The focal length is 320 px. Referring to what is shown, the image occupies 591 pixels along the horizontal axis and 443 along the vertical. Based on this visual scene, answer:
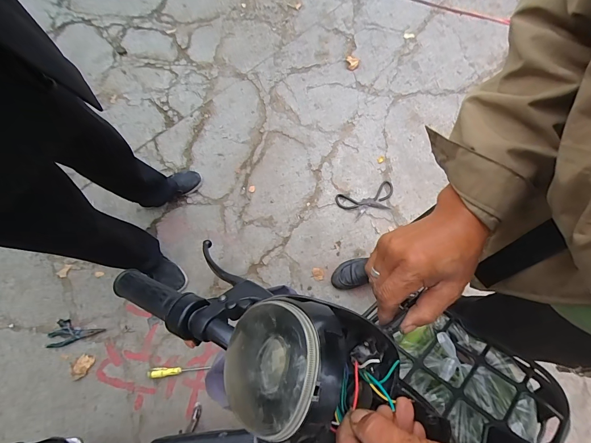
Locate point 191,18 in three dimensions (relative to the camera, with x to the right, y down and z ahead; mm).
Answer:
(-506, -986, 1531)

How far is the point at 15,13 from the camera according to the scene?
0.426 m

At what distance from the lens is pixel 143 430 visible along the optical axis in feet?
3.362

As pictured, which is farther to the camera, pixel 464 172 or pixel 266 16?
pixel 266 16

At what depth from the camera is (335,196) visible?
1.274 metres

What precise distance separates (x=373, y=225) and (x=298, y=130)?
525 mm

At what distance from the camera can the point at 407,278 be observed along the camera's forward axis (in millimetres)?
285

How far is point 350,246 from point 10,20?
1.060 metres

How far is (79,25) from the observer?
147.7cm

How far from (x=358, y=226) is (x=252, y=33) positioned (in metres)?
1.069

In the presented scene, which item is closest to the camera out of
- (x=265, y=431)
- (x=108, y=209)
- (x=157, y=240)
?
(x=265, y=431)

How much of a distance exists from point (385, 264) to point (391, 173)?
3.479 ft

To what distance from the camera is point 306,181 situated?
1.302 meters

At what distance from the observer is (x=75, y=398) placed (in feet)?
3.453

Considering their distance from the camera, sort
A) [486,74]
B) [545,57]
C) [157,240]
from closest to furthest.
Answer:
[545,57] < [157,240] < [486,74]

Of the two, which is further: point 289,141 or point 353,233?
point 289,141

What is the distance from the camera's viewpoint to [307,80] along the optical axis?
1.447 m

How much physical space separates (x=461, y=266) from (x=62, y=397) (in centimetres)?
132.0

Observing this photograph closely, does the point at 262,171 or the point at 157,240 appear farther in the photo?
the point at 262,171

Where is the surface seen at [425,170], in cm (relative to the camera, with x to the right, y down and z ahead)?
(53.5, -20.9, 129.4)

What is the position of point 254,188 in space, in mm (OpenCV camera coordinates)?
(-168, -133, 1288)

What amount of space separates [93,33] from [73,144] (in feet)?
3.573

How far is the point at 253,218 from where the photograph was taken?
125.0cm
